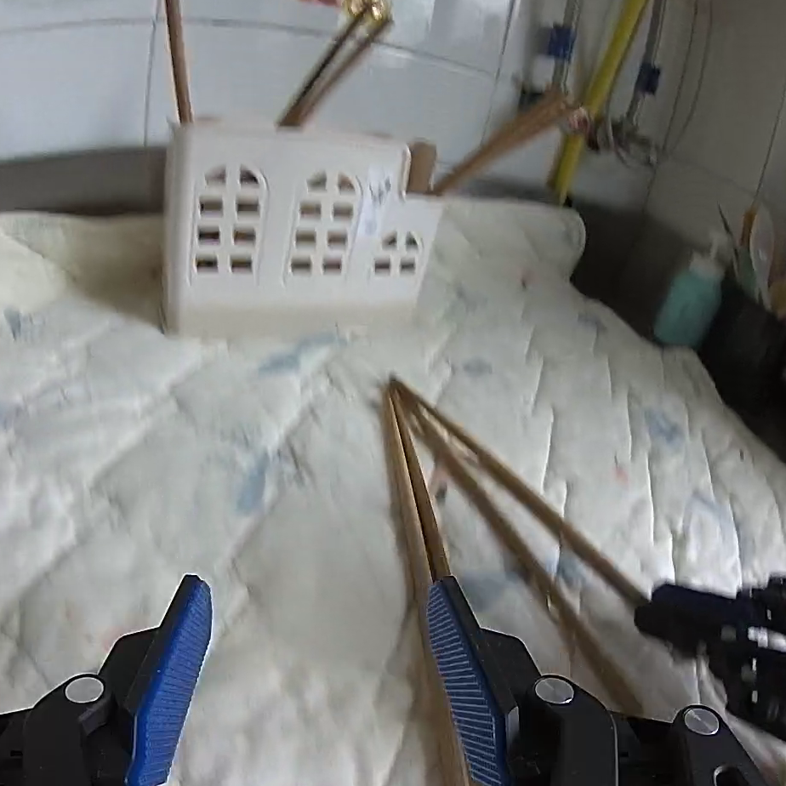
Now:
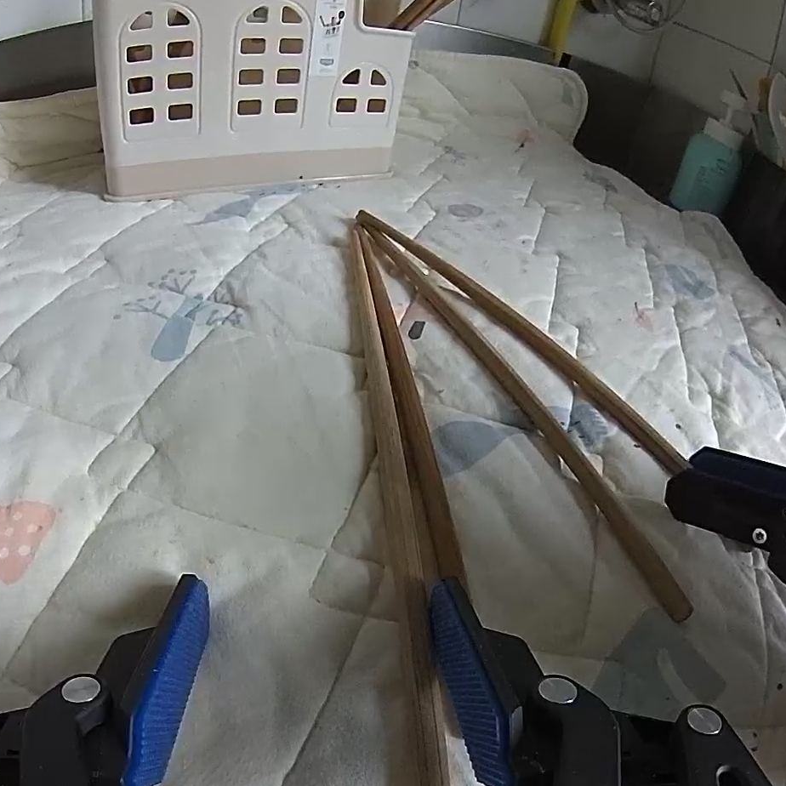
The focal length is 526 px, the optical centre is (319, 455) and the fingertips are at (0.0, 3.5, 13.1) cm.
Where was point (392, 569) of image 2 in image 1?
[428, 683]
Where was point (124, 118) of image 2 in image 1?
[191, 264]
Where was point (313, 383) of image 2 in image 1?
[367, 541]
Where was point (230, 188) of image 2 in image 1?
[278, 334]
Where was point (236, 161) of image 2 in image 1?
[283, 310]
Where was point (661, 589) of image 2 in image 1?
[620, 698]
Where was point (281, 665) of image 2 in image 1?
[359, 753]
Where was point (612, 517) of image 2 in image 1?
[585, 646]
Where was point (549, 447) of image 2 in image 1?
[540, 592]
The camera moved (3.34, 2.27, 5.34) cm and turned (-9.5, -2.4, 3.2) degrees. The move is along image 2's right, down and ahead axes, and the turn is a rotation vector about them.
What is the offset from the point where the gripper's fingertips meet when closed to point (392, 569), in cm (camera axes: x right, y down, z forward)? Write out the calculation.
In image 1: (428, 683)
Lens distortion: too large to triangulate
Estimated depth ≈ 13.6 cm
Right of the camera = (x - centre x) * depth / focal length = (392 - 319) * 13.6 / 526 = 1.9 cm
Down from the camera = (y - centre y) * depth / focal length = (569 - 455) * 13.6 / 526 = 2.9 cm
Offset = (right, down, depth) - fingertips = (1.9, 2.9, 13.6) - (0.0, 3.5, 13.1) = (1.9, -0.6, 0.5) cm
Between the fingers? maybe
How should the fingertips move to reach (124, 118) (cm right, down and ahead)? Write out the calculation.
In image 1: (191, 264)
Lens distortion: too large to triangulate
Estimated depth ≈ 23.5 cm
Right of the camera ≈ -10.9 cm
Down from the camera ≈ -18.8 cm
Offset = (right, down, depth) - fingertips = (-10.9, -18.8, 23.5) - (0.0, 3.5, 13.1) = (-10.9, -22.3, 10.4) cm
Between the fingers? no
